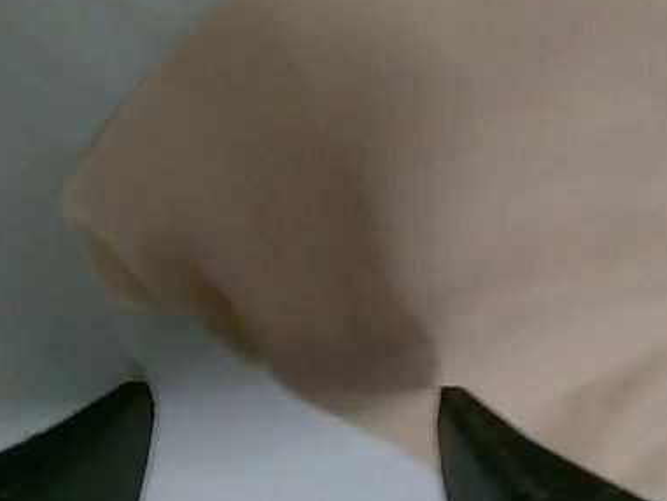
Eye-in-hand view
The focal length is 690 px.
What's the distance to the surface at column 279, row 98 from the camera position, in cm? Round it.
The surface at column 279, row 98 lies at roughly 11 cm from the camera.

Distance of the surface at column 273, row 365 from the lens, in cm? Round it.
Along the camera's viewing axis, the surface at column 273, row 365 is 15 cm out.

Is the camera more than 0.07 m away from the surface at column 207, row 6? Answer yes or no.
yes

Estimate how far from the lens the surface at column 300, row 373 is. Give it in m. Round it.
From the lens, the surface at column 300, row 373 is about 0.16 m away.

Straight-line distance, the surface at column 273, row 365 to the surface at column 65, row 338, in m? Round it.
From the surface at column 273, row 365 to the surface at column 65, row 338 it is 0.04 m.

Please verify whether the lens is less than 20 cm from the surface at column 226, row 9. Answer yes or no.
yes

